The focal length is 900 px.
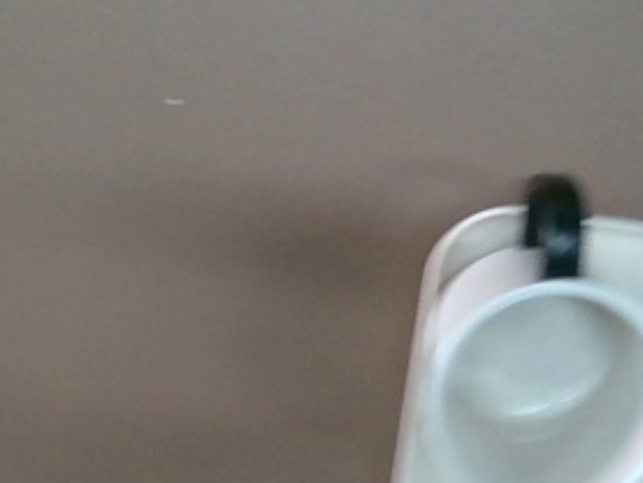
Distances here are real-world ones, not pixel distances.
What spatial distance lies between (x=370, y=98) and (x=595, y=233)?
0.115 metres

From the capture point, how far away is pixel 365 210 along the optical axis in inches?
15.97

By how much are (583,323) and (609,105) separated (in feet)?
0.318

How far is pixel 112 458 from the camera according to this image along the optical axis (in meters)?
0.437

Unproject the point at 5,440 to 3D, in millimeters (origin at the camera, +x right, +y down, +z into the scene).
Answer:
(-156, 98, 439)

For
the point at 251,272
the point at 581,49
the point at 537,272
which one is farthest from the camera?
the point at 251,272

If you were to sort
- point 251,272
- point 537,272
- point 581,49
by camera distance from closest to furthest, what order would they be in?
1. point 537,272
2. point 581,49
3. point 251,272

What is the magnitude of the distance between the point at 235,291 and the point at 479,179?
0.396 ft

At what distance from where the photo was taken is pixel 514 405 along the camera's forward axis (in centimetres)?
41.8

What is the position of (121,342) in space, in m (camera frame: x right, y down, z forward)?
(-0.094, 0.048, 0.425)

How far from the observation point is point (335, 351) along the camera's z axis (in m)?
0.419

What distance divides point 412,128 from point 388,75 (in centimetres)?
2.4

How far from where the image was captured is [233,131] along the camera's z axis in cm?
40.3

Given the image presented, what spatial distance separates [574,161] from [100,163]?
0.682 feet

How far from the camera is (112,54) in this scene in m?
0.400

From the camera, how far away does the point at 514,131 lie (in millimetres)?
395

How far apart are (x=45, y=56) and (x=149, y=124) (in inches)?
2.04

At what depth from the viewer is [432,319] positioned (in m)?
0.408

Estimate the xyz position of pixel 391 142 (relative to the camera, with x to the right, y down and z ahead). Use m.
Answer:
(0.030, -0.042, 0.399)

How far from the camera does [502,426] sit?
42.0 cm

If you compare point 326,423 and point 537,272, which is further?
point 326,423

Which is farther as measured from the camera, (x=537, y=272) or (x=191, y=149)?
(x=191, y=149)
